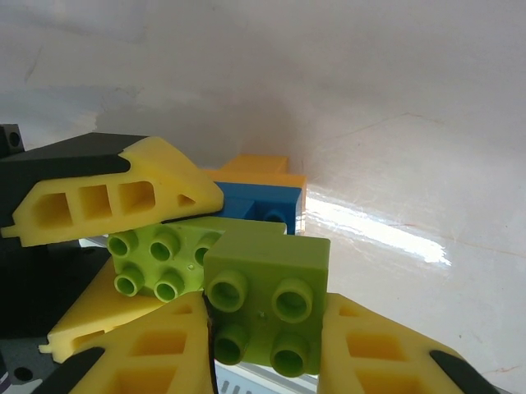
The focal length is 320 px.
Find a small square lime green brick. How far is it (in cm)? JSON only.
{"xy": [265, 279], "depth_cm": 8.0}
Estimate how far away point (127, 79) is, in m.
0.207
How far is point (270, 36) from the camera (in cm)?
17.7
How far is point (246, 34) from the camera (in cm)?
17.9
